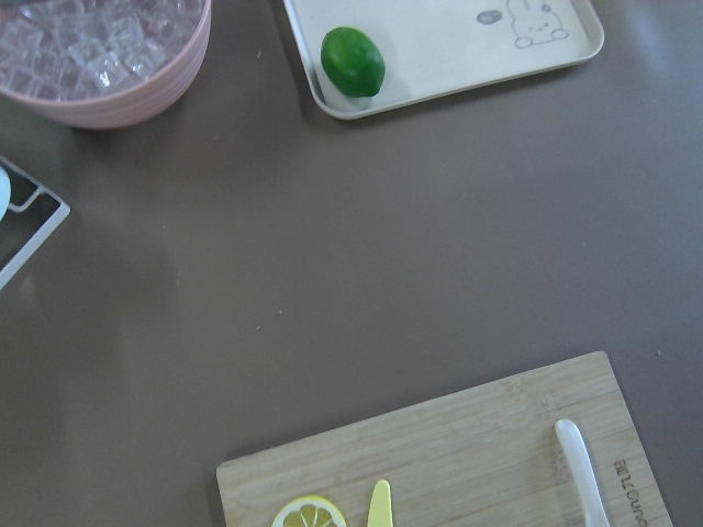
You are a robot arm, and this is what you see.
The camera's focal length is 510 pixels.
[request] what's the real distance the spot at pixel (597, 166) to the spot at pixel (17, 220)
A: 90.1 cm B: 52.5 cm C: 30.6 cm D: 17.9 cm
[reply] B
[request] Let me check the distance from the spot at pixel (25, 219) to the spot at pixel (309, 403).
A: 53.0 cm B: 28.4 cm C: 99.2 cm D: 15.2 cm
[reply] B
[request] Can you tell how far the spot at pixel (597, 166) is from the camera?
A: 154.3 cm B: 28.0 cm C: 49.4 cm D: 87.3 cm
[reply] C
[request] How much distance separates the camera from the spot at pixel (588, 52)?
A: 52.6 cm B: 24.0 cm
[reply] A
[request] what depth is the spot at pixel (145, 311) at
A: 20.5 cm B: 42.9 cm
[reply] B
[request] Camera-to-spot at pixel (17, 220) range?
A: 42.7 cm B: 26.4 cm
[reply] A
[request] Work out how far the spot at pixel (25, 219) is from the camera's viewpoint.
A: 42.8 cm B: 88.3 cm
[reply] A
